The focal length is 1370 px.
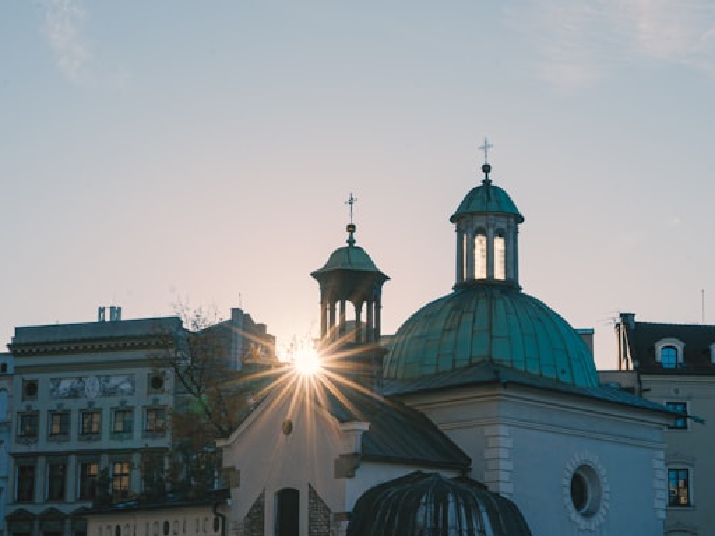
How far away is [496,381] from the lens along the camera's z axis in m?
35.5

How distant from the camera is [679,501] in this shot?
59023mm

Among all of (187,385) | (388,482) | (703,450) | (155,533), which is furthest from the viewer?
(703,450)

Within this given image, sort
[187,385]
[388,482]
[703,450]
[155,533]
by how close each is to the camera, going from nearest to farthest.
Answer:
1. [388,482]
2. [155,533]
3. [187,385]
4. [703,450]

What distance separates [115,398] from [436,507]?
35.1 m

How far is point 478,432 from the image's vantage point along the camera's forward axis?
36.0m

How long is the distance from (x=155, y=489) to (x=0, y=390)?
1464 centimetres

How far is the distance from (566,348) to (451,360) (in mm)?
3375

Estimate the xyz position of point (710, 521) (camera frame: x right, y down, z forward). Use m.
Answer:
(15.48, 11.17, 58.97)

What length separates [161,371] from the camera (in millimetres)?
62459

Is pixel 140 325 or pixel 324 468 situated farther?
pixel 140 325

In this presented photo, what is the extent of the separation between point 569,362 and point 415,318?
5096mm

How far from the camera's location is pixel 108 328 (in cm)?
6500

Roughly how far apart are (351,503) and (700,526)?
30375 mm

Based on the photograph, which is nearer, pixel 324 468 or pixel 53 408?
pixel 324 468

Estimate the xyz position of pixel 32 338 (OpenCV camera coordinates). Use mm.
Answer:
(-15216, 3346, 66288)

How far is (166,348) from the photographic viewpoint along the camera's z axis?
55.5 m

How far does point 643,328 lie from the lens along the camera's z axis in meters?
62.4

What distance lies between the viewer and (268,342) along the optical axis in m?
71.1

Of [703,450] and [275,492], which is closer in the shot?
[275,492]

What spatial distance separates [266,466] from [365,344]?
8.22 m

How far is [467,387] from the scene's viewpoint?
1423 inches

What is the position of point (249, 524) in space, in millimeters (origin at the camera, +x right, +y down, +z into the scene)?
(-2811, 6699, 36090)
